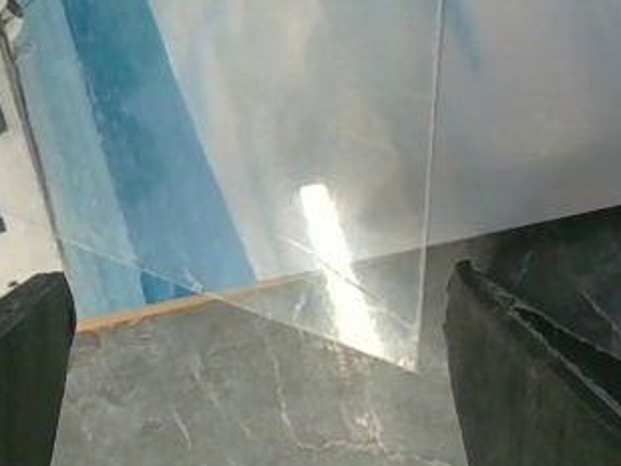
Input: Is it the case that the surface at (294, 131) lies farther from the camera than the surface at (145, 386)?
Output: no
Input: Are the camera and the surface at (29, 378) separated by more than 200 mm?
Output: no
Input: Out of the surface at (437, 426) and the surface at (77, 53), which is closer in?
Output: the surface at (437, 426)
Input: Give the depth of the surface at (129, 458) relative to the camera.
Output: approx. 237 mm
